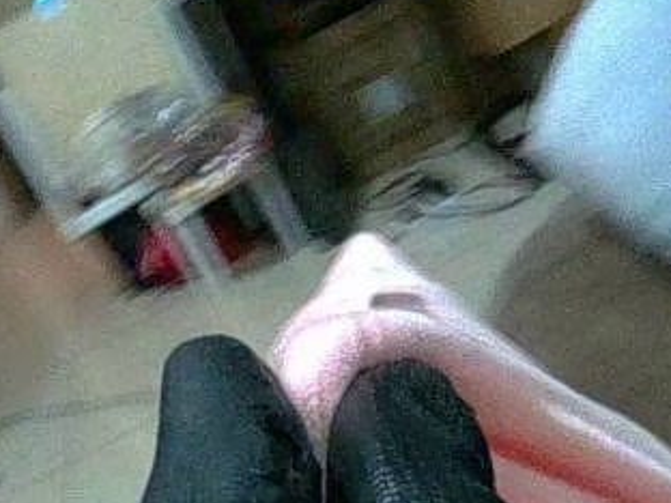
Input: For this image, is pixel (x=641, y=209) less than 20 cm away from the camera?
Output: no
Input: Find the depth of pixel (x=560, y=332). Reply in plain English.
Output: Roughly 52.7 cm.
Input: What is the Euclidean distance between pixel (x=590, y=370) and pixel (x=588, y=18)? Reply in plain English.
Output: Somewhere around 19.3 cm.
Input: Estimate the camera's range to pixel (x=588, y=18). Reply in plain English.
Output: It's 50.3 cm away.
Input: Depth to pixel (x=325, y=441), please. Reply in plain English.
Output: Somewhere near 8.6 cm.
